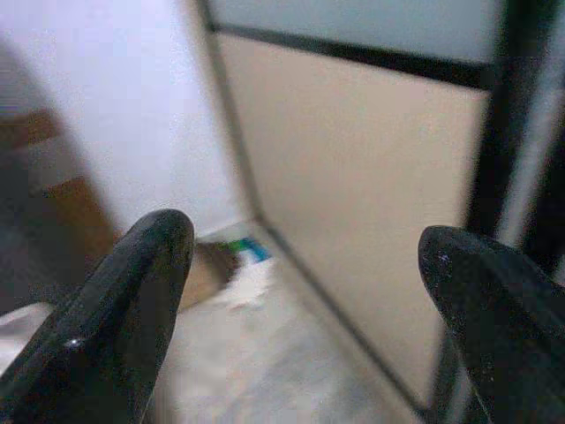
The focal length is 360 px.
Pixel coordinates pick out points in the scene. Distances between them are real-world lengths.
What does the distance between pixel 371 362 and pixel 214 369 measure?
388 mm

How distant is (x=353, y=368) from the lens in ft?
2.734

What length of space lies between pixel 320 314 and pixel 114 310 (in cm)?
89.2

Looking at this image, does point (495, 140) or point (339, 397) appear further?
point (339, 397)

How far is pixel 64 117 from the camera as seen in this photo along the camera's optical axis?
0.866 metres

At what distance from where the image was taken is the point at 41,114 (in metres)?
0.846

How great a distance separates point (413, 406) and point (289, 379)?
0.298m

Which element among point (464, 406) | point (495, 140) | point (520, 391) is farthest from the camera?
point (464, 406)

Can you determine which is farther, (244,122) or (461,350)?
(244,122)

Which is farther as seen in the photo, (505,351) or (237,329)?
(237,329)

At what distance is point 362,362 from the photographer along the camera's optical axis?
2.602 feet

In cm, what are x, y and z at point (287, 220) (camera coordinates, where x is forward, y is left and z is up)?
(87.3, -0.1, -2.2)

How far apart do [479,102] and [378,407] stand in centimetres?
71.1

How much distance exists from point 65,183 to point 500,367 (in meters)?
1.050

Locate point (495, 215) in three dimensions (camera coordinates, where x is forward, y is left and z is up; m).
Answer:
(0.328, -0.191, -0.003)

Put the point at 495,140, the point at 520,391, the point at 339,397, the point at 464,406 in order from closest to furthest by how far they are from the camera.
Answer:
the point at 520,391 < the point at 495,140 < the point at 464,406 < the point at 339,397

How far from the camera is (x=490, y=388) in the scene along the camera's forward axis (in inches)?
2.80

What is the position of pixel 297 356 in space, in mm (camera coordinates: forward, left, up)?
(880, -27, -356)

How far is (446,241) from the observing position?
3.42 inches

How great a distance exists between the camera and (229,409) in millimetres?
815

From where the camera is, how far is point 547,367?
56 millimetres

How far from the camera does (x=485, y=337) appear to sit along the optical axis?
0.235ft

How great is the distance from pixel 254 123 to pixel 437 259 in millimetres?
771
